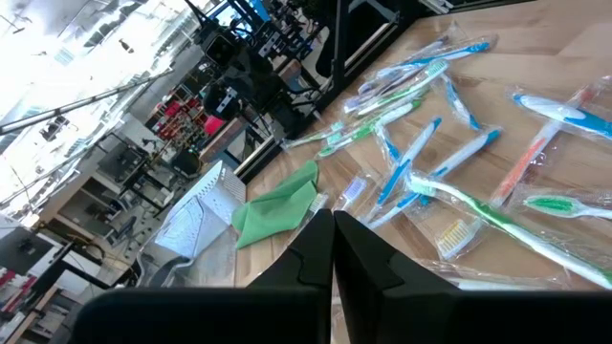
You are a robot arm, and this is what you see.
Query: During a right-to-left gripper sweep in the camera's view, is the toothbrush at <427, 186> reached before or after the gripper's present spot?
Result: before
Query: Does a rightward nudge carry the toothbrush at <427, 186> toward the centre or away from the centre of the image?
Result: away from the centre
